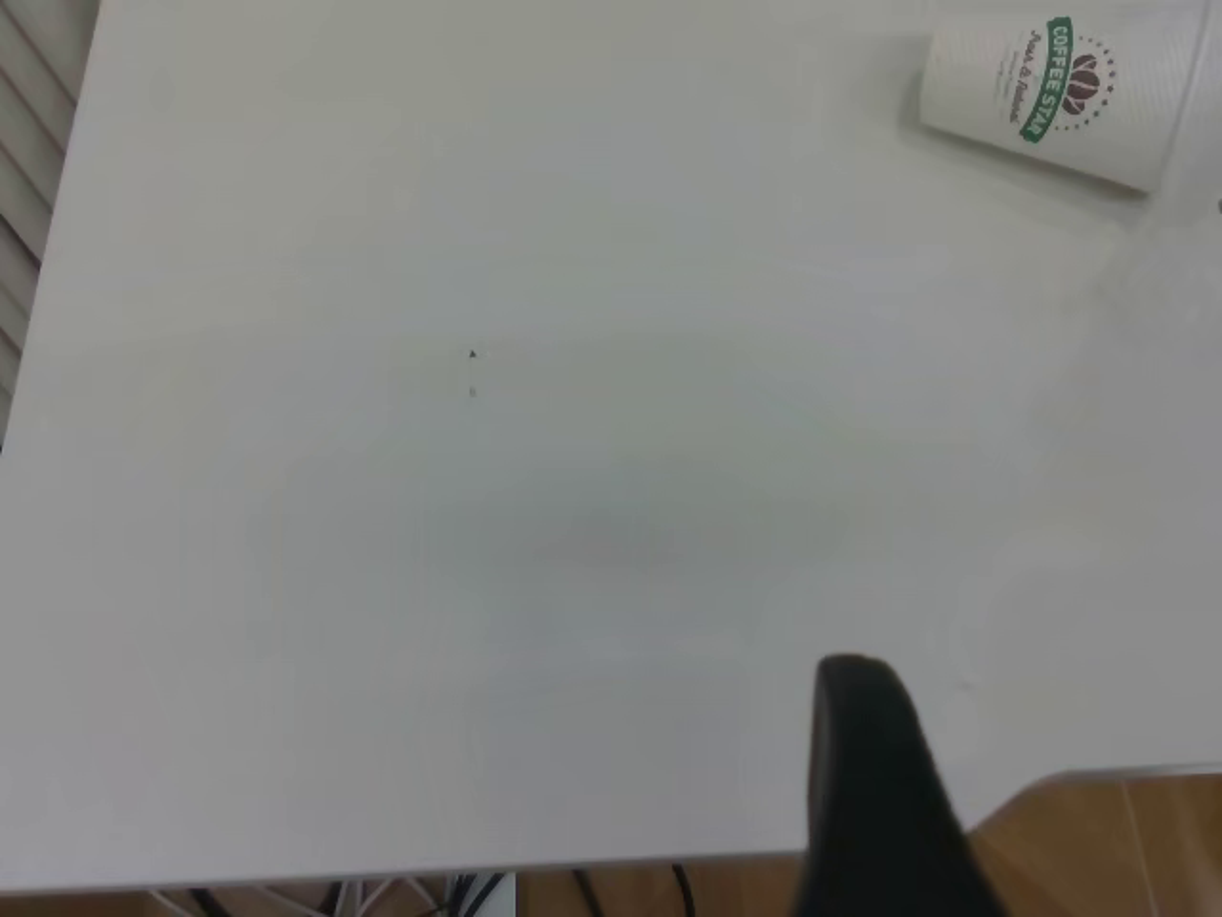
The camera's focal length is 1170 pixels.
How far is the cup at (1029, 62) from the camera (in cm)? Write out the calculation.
True size ~ 11.7 cm
Endpoints: (934, 39), (1184, 101)
Apparent size = sqrt((1184 - 934)**2 + (101 - 39)**2) = 258 px
Depth = focal length * true size / apparent size = 1170 * 11.7 / 258 = 53.1 cm
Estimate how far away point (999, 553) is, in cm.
51.7
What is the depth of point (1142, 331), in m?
0.56
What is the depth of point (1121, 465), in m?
0.53
